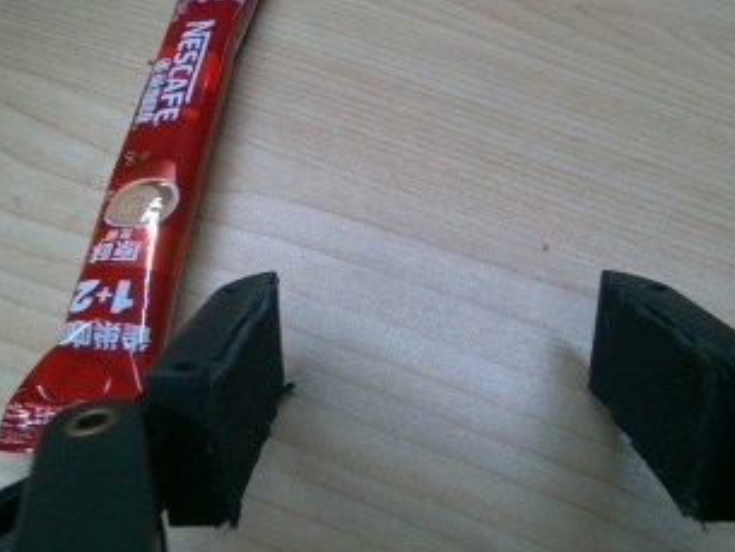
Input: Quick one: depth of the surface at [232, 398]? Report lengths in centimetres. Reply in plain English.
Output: The distance from the camera to the surface at [232, 398] is 6.9 centimetres.
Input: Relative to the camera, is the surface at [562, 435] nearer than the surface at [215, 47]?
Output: Yes
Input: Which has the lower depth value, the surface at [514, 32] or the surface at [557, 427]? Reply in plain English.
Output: In the depth comparison of the surface at [514, 32] and the surface at [557, 427], the closer one is the surface at [557, 427].
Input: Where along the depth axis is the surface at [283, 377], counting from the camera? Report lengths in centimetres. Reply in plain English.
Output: The photo places the surface at [283, 377] at a depth of 10.8 centimetres.
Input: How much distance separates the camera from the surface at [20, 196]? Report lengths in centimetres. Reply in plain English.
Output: Along the camera's viewing axis, the surface at [20, 196] is 13.5 centimetres out.
